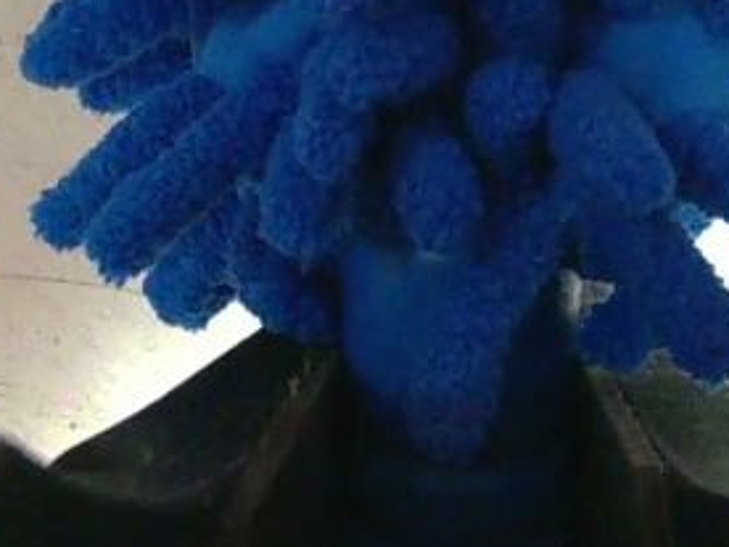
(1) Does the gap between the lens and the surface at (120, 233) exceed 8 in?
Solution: No.
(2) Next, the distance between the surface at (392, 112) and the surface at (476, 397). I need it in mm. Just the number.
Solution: 27
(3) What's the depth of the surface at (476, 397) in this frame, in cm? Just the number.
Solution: 9
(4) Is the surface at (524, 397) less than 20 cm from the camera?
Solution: Yes.
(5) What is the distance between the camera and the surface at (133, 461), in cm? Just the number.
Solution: 8
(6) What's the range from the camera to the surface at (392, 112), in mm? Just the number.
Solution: 90
